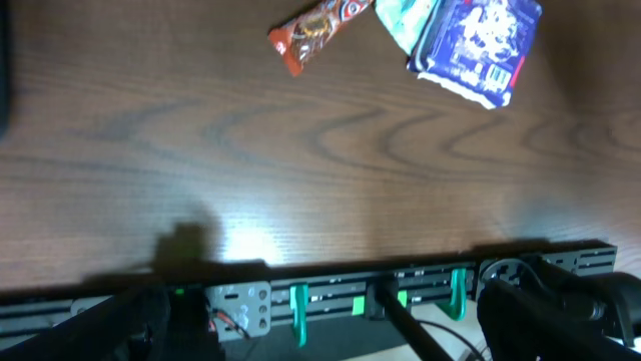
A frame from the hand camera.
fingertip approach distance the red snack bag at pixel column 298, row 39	30.8 cm
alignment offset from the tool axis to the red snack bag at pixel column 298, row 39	left 2.6 cm, up 5.5 cm
